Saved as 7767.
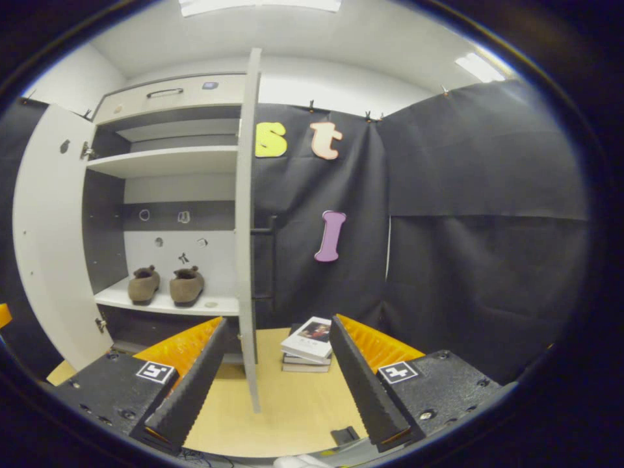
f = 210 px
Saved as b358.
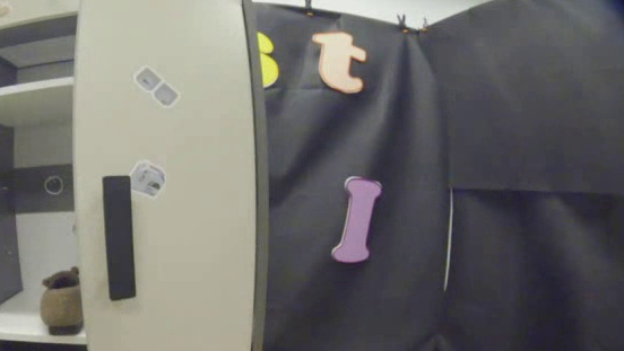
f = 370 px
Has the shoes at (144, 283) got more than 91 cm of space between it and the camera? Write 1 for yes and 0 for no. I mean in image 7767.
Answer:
0
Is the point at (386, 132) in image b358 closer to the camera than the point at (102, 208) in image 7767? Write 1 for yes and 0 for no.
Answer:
0
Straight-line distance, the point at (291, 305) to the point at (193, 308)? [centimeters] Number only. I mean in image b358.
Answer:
69.5
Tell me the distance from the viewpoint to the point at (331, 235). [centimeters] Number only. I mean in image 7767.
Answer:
109.7
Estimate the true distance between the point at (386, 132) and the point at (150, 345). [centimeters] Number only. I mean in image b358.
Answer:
105.0
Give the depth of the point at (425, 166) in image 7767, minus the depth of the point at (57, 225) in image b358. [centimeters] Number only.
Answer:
22.6
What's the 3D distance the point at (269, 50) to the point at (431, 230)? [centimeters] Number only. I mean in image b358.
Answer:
84.8
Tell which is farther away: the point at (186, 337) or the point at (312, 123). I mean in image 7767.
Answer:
point at (312, 123)
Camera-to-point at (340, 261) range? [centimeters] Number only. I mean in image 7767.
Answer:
111.1
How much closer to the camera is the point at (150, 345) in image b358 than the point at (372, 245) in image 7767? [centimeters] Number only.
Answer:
75.4
